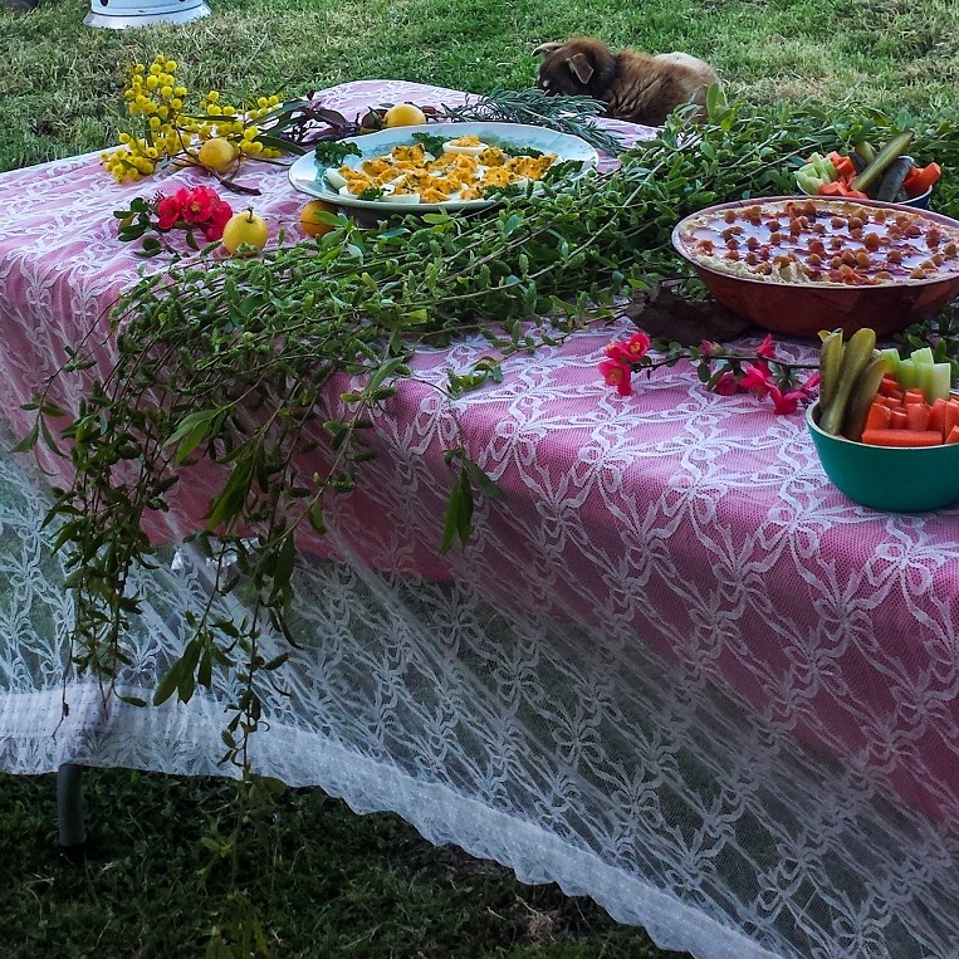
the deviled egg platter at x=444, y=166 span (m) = 0.4
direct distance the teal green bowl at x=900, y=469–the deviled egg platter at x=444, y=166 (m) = 1.0
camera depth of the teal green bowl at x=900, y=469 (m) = 1.5
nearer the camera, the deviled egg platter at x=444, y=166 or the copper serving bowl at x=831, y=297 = copper serving bowl
